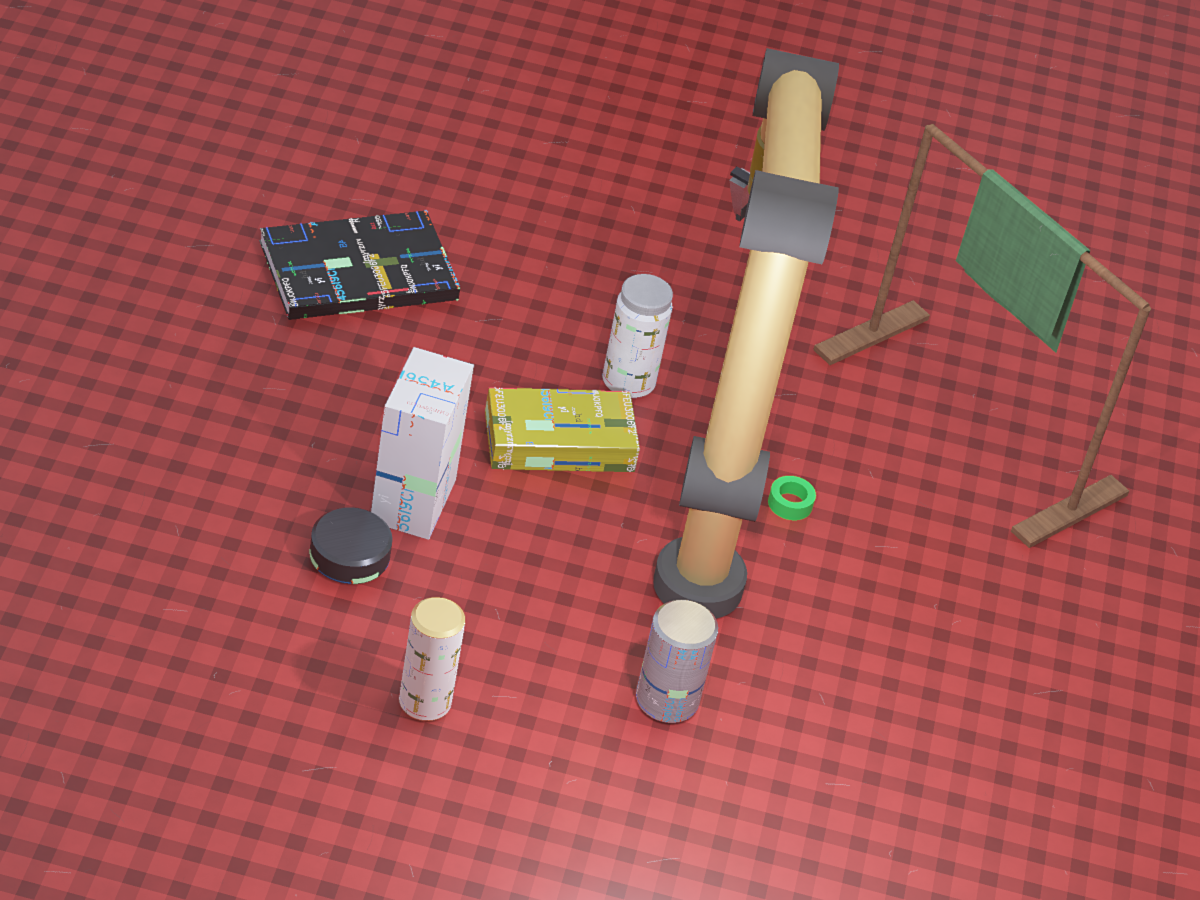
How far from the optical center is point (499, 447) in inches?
124.45

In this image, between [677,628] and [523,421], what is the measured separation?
1.310 feet

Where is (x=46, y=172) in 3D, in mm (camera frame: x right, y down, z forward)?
(-654, -328, 3429)

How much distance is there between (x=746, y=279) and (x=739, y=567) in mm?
410

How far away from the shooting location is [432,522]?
10.117 ft

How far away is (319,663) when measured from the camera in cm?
295.1

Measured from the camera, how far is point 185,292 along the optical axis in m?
3.316

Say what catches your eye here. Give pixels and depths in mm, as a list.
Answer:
- jar [638, 335]: 3224 mm

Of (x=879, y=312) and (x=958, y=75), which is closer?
(x=879, y=312)

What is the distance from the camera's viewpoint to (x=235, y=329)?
3.284 metres

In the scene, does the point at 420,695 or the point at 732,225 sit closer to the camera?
the point at 420,695

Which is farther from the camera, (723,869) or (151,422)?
(151,422)

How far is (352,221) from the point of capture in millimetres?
3415

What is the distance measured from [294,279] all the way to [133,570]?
1.558 ft

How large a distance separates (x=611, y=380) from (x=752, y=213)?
1.977 ft

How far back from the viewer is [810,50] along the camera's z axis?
382.1 centimetres

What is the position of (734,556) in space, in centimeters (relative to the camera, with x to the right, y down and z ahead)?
(14.3, 11.4, 309.4)

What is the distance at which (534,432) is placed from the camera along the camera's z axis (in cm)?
318.0
